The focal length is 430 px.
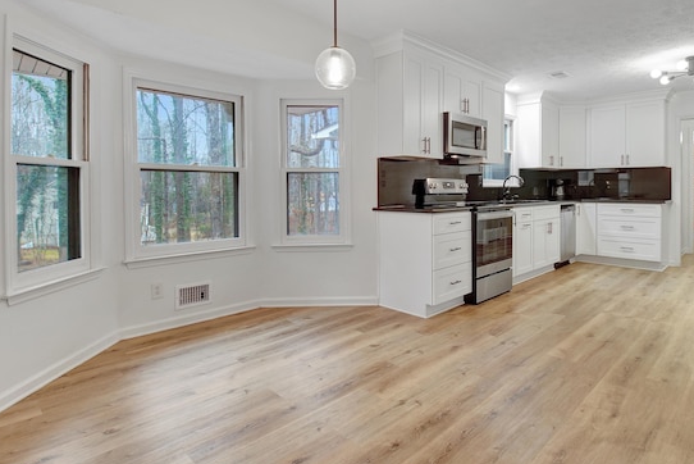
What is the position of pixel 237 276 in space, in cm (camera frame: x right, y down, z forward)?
(-94, 38, 377)

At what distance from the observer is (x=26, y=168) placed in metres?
2.46

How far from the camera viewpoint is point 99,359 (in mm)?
2822

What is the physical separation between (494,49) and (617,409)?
323cm

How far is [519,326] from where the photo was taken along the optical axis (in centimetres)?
329

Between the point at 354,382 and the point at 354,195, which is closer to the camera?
the point at 354,382

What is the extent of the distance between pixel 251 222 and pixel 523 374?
2489mm

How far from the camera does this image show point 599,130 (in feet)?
19.7

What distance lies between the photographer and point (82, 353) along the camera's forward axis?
279 cm

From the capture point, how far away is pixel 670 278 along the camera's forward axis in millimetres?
4898

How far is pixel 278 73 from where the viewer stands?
3550 millimetres

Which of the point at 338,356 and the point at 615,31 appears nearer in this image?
the point at 338,356

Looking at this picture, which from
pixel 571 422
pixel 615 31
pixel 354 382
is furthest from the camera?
pixel 615 31

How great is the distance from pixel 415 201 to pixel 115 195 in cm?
260

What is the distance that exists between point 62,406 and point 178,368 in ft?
1.94

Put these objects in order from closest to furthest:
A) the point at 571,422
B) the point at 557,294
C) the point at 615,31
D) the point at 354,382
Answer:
the point at 571,422
the point at 354,382
the point at 615,31
the point at 557,294

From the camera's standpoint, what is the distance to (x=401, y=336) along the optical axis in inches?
123

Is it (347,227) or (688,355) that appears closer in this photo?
(688,355)

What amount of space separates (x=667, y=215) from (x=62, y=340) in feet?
22.1

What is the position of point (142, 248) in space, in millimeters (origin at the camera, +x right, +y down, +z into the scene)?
(-1520, 115, 3280)

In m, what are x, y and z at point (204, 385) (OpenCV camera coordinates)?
(-0.78, 0.84, 2.42)

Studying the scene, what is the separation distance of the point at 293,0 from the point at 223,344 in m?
2.47

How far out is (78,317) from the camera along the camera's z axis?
2782 millimetres
